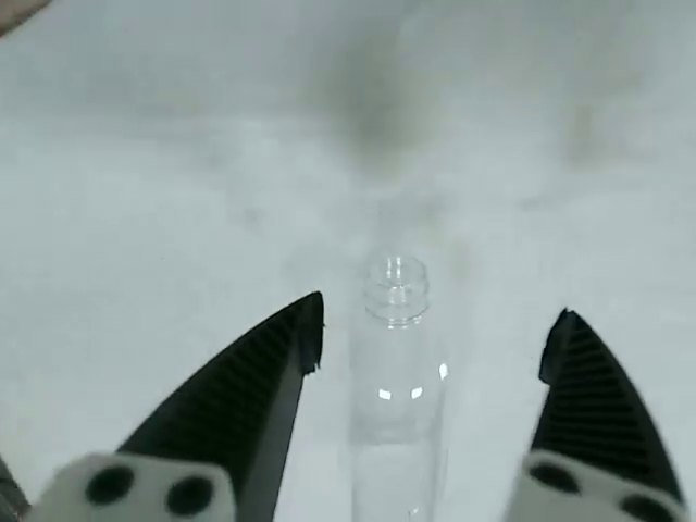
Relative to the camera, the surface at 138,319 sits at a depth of 18.8cm.
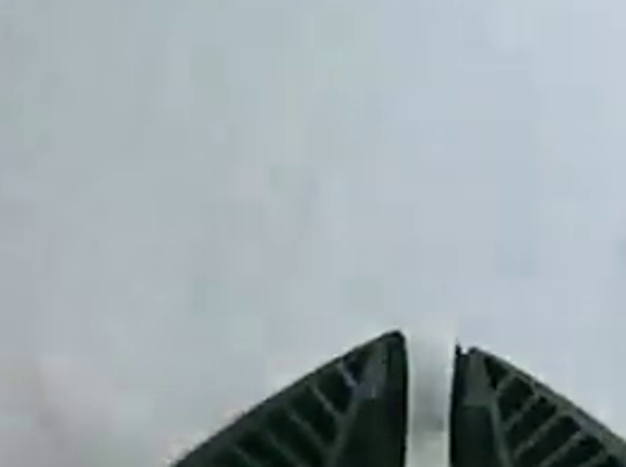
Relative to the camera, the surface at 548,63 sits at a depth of 26.7cm.
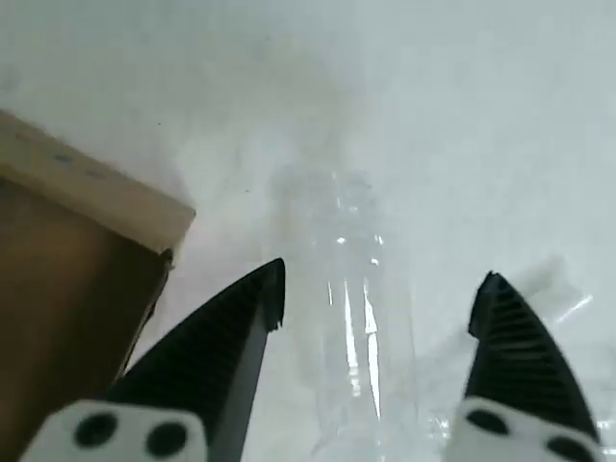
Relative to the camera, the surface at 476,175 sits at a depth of 19.3cm.
